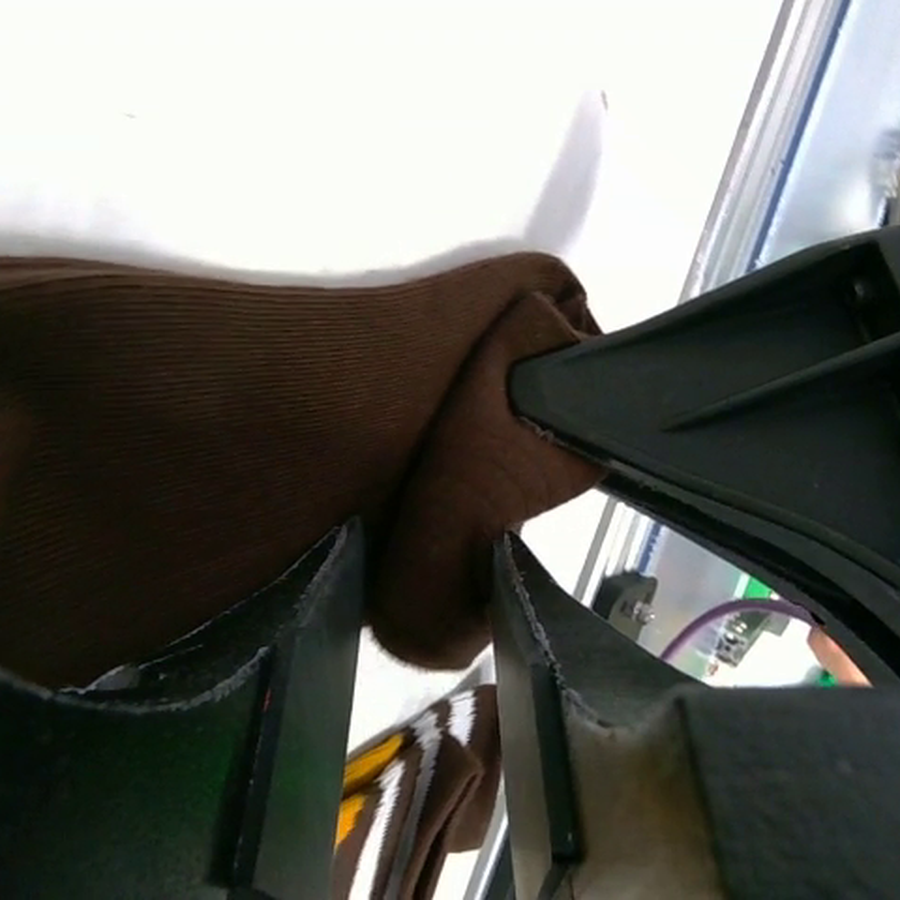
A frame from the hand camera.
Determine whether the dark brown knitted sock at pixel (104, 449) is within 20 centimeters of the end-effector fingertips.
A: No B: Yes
B

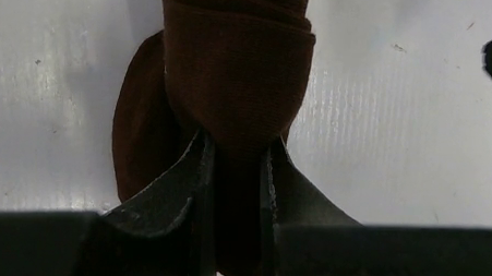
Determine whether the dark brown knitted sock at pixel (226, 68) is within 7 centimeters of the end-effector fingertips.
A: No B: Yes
B

